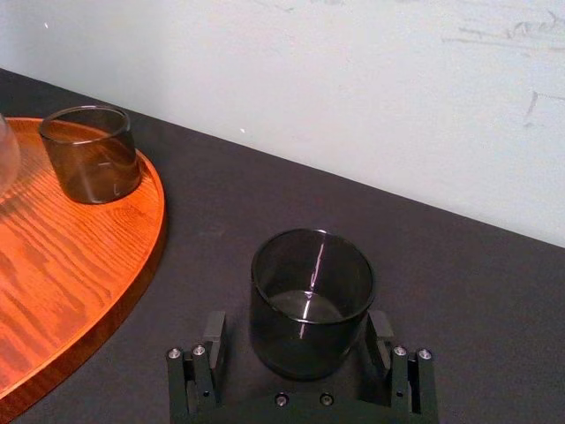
Query: What's the distance from my viewpoint to the spot at (102, 334)? Tell me briefly.
Result: About 0.201 m.
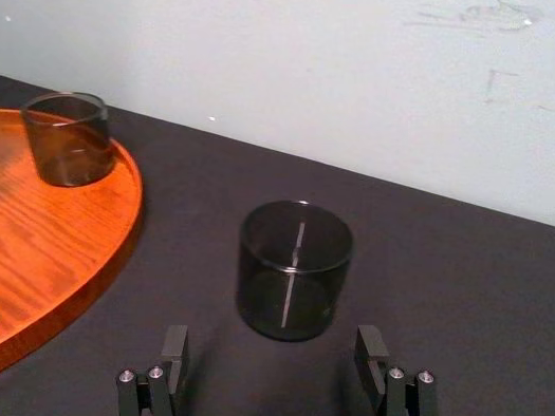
Query: What's the distance from my viewpoint to the spot at (219, 273)? Tell me briefly.
Result: About 0.287 m.
